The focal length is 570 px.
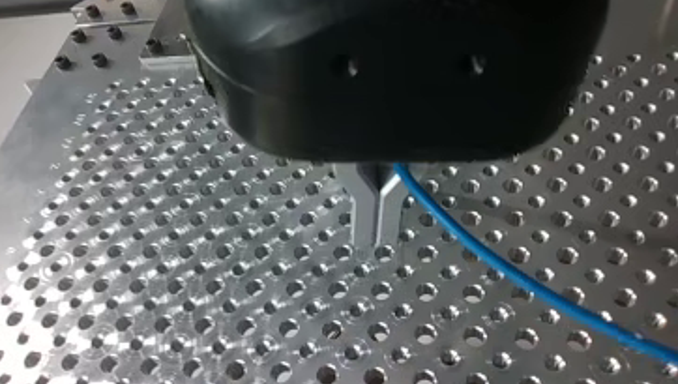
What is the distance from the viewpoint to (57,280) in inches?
11.42

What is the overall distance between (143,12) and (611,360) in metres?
0.39

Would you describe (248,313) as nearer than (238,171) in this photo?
Yes

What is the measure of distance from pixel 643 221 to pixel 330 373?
0.15 m

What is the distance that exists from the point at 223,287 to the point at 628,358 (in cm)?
17.6

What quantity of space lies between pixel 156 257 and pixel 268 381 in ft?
0.30

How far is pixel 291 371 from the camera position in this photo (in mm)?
240

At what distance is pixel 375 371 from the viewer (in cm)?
23.6

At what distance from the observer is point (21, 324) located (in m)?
0.28

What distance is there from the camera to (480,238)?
0.27 meters

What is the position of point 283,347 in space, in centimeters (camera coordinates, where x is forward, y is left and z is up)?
(24.7, 2.4, -6.8)

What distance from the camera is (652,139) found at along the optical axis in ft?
0.93

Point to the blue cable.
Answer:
(530, 289)

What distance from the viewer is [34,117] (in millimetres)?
377

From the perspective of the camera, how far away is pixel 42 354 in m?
0.26

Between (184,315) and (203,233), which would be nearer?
(184,315)

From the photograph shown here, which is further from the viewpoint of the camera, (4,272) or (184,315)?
(4,272)

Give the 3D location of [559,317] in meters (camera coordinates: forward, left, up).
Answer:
(0.236, -0.091, -0.052)
